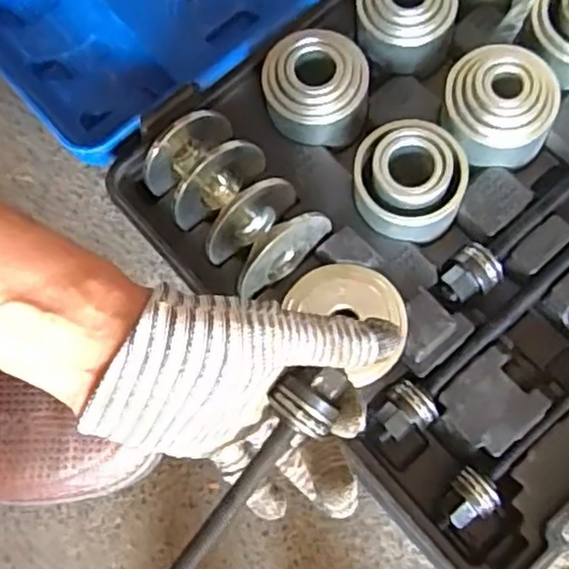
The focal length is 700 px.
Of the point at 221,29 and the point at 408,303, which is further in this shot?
the point at 221,29

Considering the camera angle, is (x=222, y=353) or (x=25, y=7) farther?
(x=25, y=7)

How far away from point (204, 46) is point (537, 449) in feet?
1.294

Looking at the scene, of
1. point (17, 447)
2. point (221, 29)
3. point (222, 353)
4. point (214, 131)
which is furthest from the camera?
point (221, 29)

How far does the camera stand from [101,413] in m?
0.305

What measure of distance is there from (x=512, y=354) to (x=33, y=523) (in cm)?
34.9

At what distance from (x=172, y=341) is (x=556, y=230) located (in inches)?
12.04

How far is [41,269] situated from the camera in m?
0.313

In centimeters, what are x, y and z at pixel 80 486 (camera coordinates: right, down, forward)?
(-13.3, 13.3, 46.5)

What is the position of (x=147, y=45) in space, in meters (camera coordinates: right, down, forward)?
(-0.109, -0.190, 0.588)

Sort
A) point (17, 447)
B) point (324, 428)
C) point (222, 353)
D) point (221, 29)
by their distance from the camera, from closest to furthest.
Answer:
1. point (222, 353)
2. point (324, 428)
3. point (17, 447)
4. point (221, 29)

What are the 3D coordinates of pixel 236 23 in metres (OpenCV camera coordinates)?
(-0.037, -0.208, 0.582)

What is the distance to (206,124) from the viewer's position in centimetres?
50.9

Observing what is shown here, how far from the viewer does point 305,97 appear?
49.2 centimetres

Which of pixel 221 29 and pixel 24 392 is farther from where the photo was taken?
pixel 221 29

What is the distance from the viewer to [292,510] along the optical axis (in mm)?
472

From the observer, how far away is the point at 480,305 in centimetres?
48.5

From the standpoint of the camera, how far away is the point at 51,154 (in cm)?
58.1

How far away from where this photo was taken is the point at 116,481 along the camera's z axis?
467mm

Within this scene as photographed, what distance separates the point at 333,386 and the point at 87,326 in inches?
4.65

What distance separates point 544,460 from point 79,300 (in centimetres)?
29.9

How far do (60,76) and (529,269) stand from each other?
0.389 metres

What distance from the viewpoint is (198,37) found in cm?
58.0
